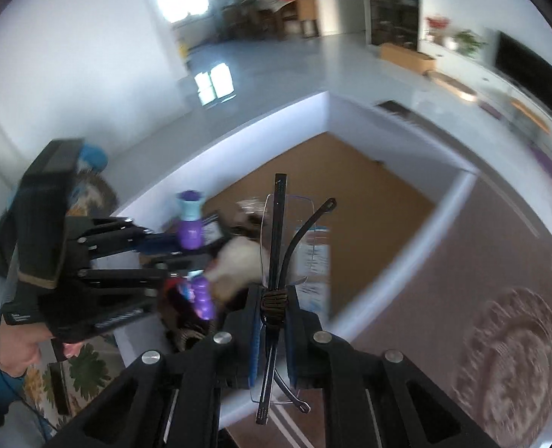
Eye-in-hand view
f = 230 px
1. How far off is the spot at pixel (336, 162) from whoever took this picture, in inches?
The camera is 15.6 in from the spot at pixel (336, 162).
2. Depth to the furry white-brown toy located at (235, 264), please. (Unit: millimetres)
The depth is 262 mm.
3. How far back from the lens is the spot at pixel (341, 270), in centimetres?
Approximately 28.9 cm.
